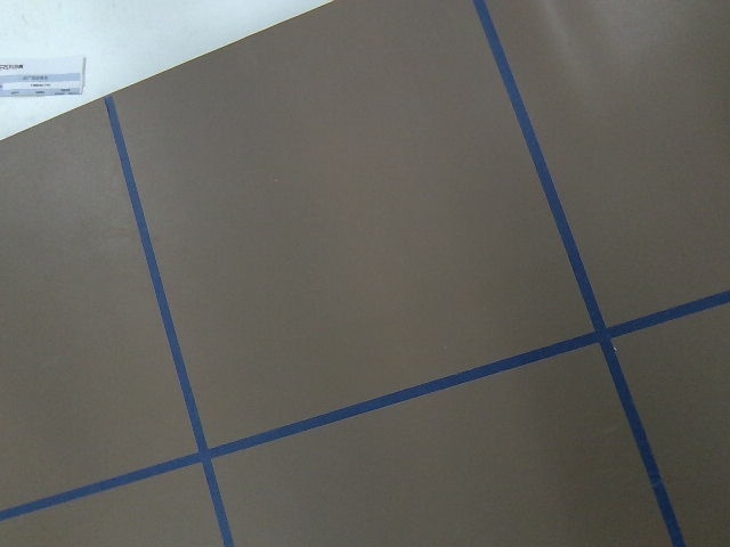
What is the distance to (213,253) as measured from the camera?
55.2 cm

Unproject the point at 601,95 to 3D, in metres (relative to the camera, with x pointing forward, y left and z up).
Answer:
(0.497, -0.222, 0.170)

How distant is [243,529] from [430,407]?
22.6 cm

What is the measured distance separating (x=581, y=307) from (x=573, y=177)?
122 millimetres

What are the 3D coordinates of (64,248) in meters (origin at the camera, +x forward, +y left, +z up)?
(0.582, 0.331, 0.029)

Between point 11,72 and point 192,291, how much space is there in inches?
18.33

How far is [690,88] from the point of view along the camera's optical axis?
48.4 centimetres

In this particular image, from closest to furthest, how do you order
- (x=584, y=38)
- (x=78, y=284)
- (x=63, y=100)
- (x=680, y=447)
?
1. (x=680, y=447)
2. (x=584, y=38)
3. (x=78, y=284)
4. (x=63, y=100)

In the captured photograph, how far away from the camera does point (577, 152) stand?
1.633 feet

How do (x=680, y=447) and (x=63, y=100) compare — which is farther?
(x=63, y=100)

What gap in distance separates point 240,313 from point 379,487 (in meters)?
0.22

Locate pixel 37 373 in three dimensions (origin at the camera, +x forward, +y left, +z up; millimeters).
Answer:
(578, 359, -107)

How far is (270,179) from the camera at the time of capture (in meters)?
0.55

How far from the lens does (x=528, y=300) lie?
497mm

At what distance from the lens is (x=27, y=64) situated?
2.388ft

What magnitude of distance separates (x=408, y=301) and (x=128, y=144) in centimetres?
35.0

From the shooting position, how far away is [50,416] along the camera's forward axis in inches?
22.54

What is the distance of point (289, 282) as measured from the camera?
0.54m

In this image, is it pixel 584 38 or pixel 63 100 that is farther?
pixel 63 100

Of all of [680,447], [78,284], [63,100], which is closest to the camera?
[680,447]

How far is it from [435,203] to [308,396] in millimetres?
228

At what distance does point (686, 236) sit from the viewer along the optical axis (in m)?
0.48

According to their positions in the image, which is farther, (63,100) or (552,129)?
(63,100)
